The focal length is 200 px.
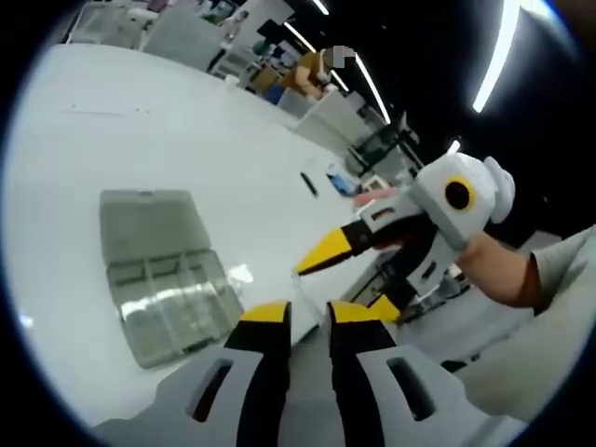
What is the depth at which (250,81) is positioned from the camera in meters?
3.423

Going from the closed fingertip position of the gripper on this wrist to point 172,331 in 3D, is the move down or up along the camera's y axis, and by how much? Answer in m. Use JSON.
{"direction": "down", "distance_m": 0.097}

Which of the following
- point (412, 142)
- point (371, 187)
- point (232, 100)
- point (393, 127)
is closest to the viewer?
point (232, 100)

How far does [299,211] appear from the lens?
601 mm

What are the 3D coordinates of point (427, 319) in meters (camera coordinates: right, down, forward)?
(1.654, 1.409, 2.060)

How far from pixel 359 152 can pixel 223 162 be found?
1799 millimetres

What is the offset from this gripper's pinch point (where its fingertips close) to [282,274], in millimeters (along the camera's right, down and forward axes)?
(-47, 69, 273)

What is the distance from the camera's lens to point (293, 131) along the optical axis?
3.632 feet

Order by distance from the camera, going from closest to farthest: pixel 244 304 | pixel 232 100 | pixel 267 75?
pixel 244 304, pixel 232 100, pixel 267 75

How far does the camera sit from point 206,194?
36.5 centimetres

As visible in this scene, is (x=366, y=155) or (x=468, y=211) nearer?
(x=468, y=211)

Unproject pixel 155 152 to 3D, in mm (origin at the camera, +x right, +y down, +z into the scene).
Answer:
(-314, -133, 305)

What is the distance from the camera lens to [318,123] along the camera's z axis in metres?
1.162

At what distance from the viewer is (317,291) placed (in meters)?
0.442

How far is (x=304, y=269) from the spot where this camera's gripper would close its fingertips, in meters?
0.020

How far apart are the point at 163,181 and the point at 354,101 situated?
5532mm

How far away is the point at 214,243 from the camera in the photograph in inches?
12.53

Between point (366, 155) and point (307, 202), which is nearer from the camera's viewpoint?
point (307, 202)

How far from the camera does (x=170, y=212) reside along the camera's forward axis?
261 millimetres

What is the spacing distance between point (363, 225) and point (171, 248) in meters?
0.249

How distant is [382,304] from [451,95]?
4.171 meters

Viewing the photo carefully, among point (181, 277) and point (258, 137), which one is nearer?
point (181, 277)

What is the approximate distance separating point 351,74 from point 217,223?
5356mm

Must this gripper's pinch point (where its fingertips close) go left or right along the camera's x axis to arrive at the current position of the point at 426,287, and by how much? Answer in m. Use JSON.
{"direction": "right", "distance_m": 0.097}

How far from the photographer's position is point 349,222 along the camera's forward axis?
879 mm

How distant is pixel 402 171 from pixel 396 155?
0.478 metres

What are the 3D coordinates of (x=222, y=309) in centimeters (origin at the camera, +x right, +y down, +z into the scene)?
(-12.4, 13.7, 24.9)
